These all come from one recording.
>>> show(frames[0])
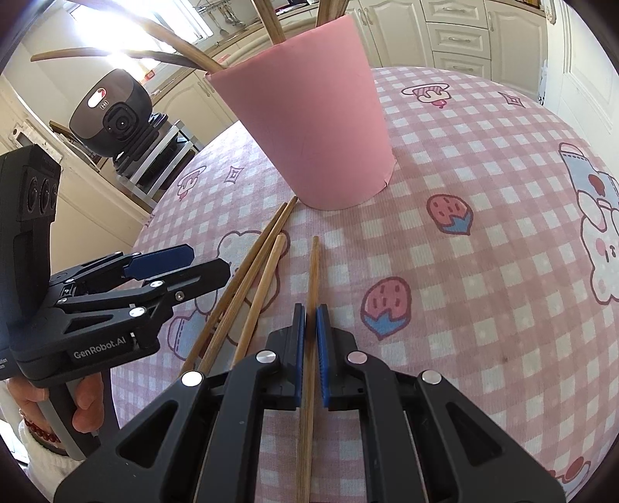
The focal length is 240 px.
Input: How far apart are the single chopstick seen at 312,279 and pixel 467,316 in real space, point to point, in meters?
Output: ~0.087 metres.
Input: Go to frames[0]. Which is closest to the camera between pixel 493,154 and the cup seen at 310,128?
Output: The cup seen at 310,128.
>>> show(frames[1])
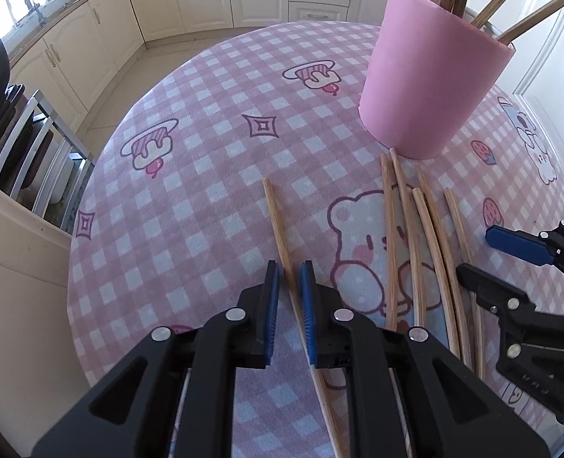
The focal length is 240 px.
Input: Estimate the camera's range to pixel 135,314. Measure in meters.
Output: ~0.120 metres.
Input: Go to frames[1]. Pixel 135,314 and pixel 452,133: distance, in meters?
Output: ~0.237 metres.
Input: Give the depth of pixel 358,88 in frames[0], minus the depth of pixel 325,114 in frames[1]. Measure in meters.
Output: -0.075 metres.
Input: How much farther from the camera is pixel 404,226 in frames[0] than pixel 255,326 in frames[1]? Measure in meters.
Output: 0.051 metres.
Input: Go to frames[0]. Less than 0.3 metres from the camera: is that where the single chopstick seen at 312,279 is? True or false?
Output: True.
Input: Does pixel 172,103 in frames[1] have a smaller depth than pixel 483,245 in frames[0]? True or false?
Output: False.
